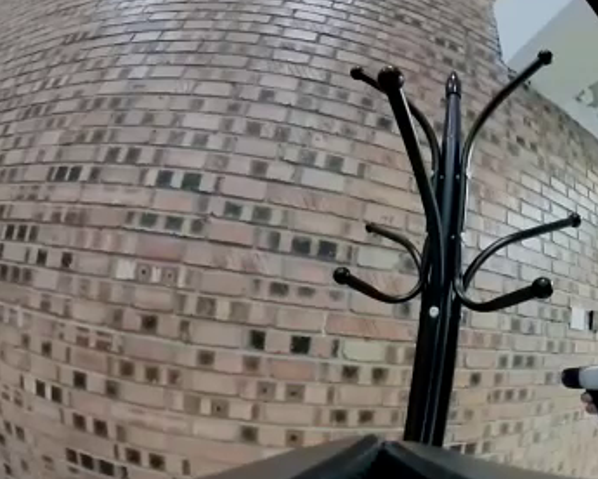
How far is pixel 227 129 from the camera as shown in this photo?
861 mm

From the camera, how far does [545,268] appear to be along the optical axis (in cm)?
74.5

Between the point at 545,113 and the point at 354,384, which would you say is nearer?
the point at 354,384

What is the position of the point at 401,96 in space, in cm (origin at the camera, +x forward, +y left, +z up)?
(22.1, -8.3, 13.5)

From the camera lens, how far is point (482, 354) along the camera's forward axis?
0.65 metres

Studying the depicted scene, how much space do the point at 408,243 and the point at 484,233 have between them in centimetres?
56.8

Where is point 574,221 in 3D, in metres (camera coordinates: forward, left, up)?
(0.280, -0.437, 0.062)

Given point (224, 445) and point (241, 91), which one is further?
point (241, 91)

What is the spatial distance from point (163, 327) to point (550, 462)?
163.2 cm

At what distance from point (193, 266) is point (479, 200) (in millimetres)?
951

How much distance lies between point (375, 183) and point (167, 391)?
857 millimetres

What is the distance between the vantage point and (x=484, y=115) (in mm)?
356

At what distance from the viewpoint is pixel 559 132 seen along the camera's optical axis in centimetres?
95.2

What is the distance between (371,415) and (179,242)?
0.74m

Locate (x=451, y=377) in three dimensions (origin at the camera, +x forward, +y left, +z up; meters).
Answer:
(0.277, -0.201, -0.186)

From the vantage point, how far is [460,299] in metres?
0.28

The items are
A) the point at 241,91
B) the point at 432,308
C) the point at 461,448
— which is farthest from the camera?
the point at 241,91

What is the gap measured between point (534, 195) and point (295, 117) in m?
1.00

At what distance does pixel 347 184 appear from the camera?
2.622 ft

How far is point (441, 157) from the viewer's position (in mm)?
388

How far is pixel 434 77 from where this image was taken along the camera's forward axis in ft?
3.13

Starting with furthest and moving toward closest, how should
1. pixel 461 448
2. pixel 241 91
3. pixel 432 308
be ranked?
1. pixel 241 91
2. pixel 461 448
3. pixel 432 308

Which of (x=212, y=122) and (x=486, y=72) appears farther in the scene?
(x=486, y=72)
